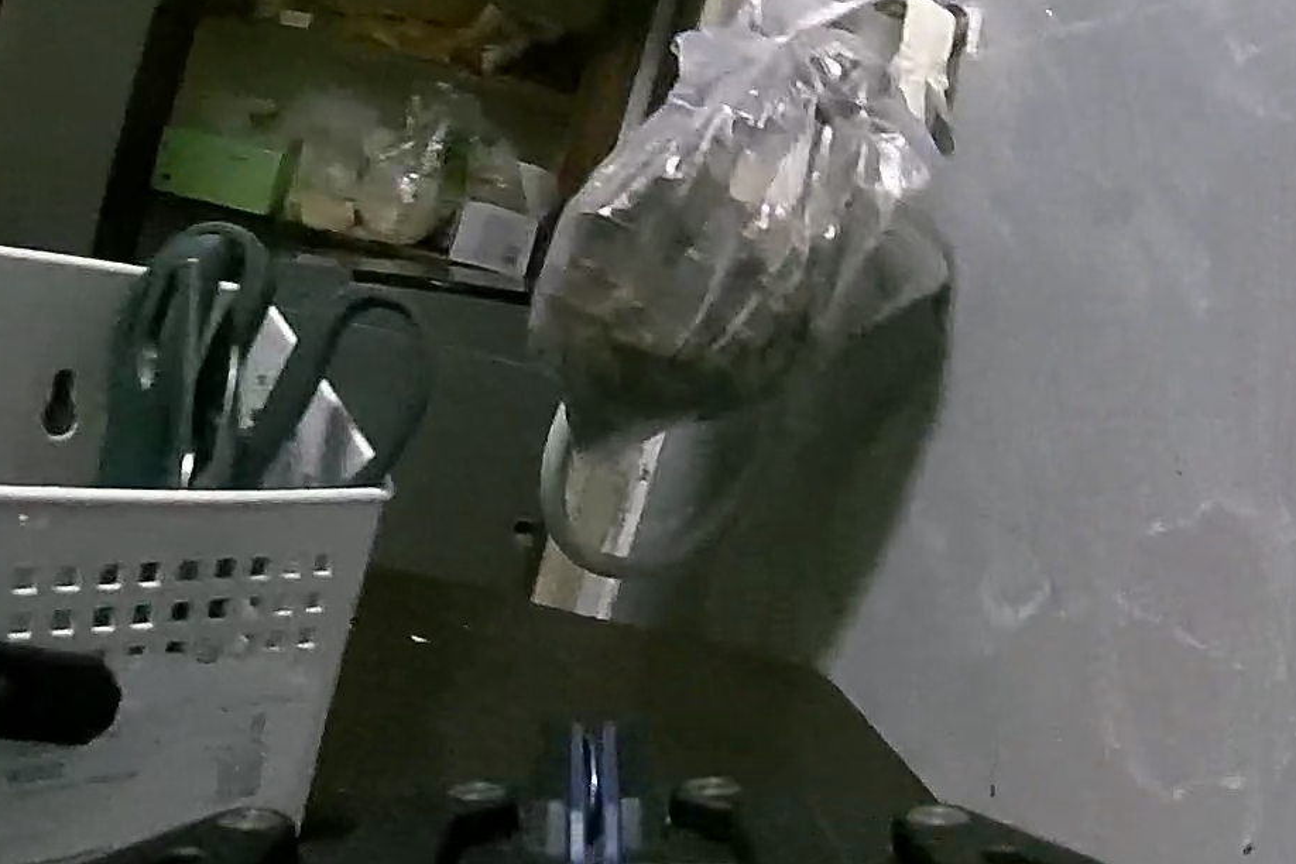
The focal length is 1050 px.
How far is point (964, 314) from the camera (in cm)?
61.4
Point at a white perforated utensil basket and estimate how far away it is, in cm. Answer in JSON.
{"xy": [215, 603], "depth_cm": 22.5}
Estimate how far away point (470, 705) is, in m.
0.476
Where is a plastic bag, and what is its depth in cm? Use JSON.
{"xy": [756, 226], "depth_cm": 55.8}
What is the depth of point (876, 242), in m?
0.553
